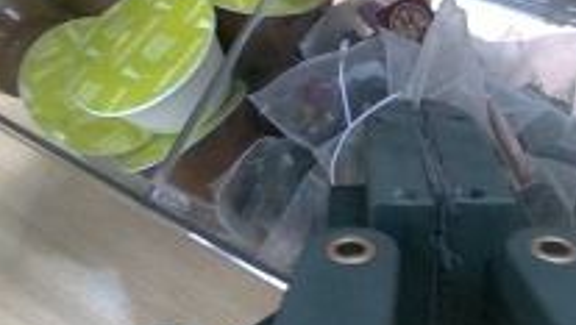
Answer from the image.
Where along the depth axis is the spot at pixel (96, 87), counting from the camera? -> 199 millimeters
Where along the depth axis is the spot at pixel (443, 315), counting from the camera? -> 77 millimeters
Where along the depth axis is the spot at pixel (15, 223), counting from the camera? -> 278 millimeters
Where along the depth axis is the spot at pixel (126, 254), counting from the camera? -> 261 millimeters
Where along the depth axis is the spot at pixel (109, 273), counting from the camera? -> 255 millimeters
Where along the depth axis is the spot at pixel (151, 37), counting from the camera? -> 201 millimeters
